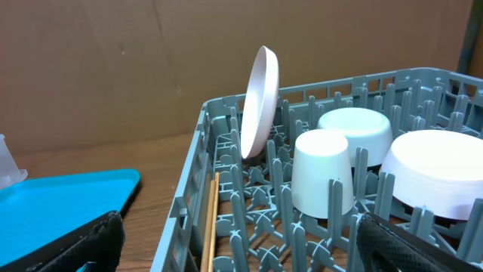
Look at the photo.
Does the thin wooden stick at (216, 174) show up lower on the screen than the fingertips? No.
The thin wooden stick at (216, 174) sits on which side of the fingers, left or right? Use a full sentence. To reach the thin wooden stick at (216, 174), the hand has to go left.
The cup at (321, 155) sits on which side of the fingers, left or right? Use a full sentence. To reach the cup at (321, 155), the hand has to go right.
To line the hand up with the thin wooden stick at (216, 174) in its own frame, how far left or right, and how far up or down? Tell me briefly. Go 3.9 cm left and 15.9 cm down.
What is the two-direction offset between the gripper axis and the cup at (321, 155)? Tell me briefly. Go 8.3 cm right and 5.3 cm down.
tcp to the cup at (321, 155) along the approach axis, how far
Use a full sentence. For the fingertips to be even with the cup at (321, 155), the arm must advance 15.0 cm.
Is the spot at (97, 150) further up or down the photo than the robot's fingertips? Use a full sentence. The spot at (97, 150) is further up in the photo.
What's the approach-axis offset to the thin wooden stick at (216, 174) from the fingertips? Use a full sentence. In the pointing direction, the distance still to close between the jaws and the thin wooden stick at (216, 174) is 27.2 cm.
